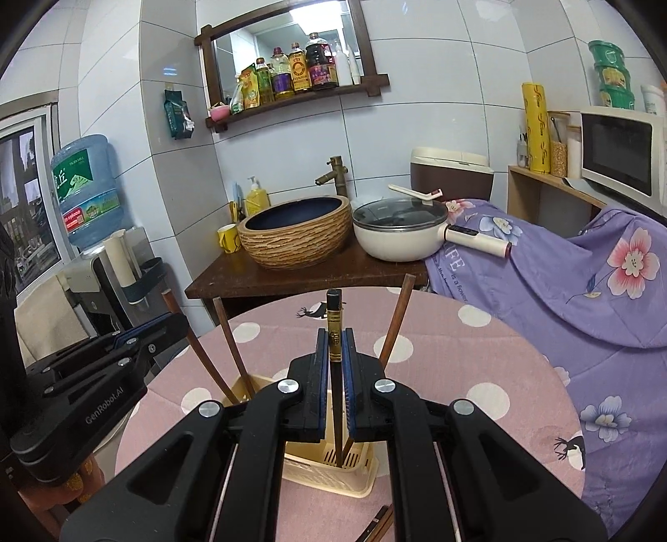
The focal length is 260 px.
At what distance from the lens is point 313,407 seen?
72 mm

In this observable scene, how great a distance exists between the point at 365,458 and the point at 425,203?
0.68m

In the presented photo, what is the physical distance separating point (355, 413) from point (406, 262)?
2.183ft

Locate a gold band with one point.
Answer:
(334, 329)

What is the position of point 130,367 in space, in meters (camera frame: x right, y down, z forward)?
(-0.091, 0.044, 0.082)

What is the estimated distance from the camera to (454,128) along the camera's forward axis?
2.766 ft

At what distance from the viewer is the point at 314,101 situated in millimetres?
873

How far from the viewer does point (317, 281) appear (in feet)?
2.29

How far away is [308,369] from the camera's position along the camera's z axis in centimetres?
9.1

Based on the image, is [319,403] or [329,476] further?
[329,476]

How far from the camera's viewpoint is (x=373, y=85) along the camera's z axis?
76.7 cm

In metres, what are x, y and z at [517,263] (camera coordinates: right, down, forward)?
(0.453, -0.013, 0.513)

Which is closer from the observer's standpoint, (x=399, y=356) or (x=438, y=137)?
(x=399, y=356)

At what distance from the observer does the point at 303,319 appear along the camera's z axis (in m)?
0.56

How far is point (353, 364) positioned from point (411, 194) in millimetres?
674

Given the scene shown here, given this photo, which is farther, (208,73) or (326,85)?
(208,73)

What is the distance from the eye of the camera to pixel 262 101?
0.81 metres

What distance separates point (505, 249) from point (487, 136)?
658mm
